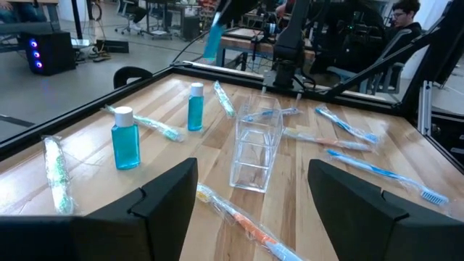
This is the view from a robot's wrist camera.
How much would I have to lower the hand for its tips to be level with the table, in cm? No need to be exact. 16 centimetres.
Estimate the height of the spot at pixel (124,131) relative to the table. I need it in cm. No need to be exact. 6 centimetres.
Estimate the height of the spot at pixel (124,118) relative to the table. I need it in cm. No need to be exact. 8 centimetres.
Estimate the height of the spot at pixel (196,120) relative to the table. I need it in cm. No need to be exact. 2 centimetres.
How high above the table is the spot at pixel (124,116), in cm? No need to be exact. 8 centimetres.
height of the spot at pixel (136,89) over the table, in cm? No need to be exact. 0 centimetres.
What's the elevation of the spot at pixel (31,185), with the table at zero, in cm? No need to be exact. 0 centimetres.
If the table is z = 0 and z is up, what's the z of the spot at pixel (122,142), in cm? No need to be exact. 4 centimetres.
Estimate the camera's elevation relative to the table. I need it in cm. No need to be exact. 23 centimetres.
